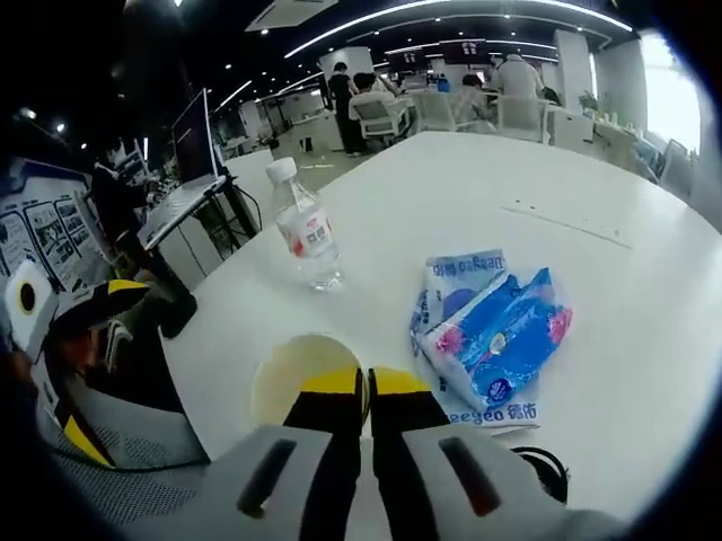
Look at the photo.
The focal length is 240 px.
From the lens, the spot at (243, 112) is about 4127 mm away.
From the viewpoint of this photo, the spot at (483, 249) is 311 mm away.
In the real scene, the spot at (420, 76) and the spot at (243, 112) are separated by 4038 mm, point to point.
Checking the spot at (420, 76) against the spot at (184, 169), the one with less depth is the spot at (184, 169).
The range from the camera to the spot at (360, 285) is 315 mm.
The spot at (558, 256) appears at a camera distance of 262 mm.
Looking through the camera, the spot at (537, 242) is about 293 mm away.
